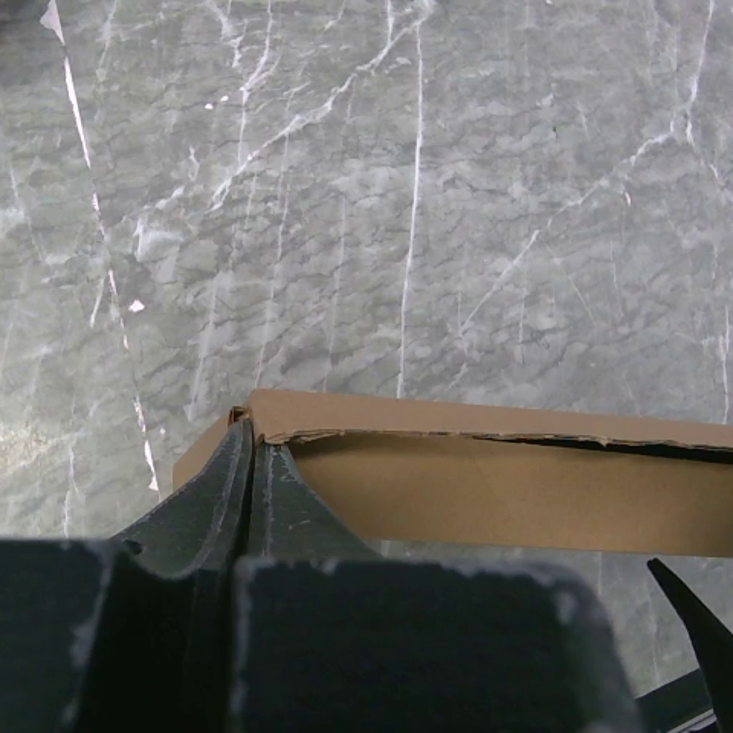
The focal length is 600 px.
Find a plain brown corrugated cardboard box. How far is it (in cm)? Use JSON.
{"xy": [435, 472], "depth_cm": 17.5}
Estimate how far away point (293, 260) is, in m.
0.315
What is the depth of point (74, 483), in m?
0.262
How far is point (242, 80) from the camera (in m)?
0.332
